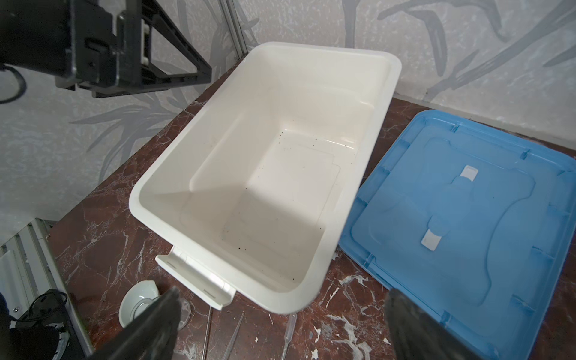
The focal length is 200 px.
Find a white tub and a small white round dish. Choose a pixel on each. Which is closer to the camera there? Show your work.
White tub: at (244, 194), depth ≈ 41.3 cm
Small white round dish: at (141, 295), depth ≈ 33.6 cm
Comparison: 33.6 < 41.3
Answer: small white round dish
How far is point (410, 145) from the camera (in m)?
0.390
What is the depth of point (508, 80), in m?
0.362
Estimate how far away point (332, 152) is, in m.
0.418
